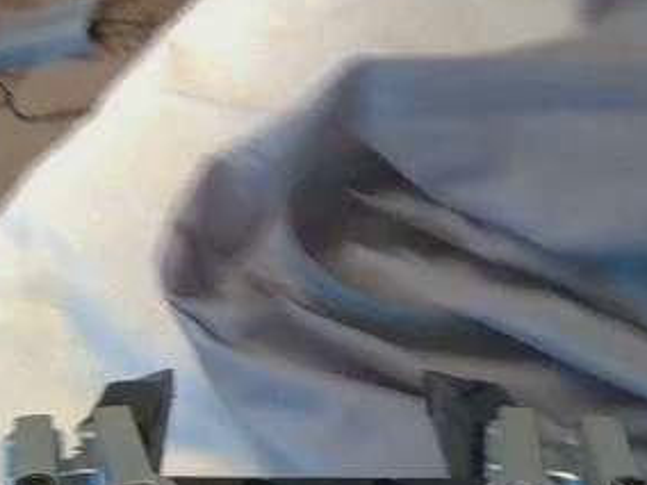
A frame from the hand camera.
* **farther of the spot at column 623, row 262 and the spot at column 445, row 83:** The spot at column 445, row 83.
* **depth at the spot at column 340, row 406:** 12 in.
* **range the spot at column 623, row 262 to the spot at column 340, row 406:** 4 in.
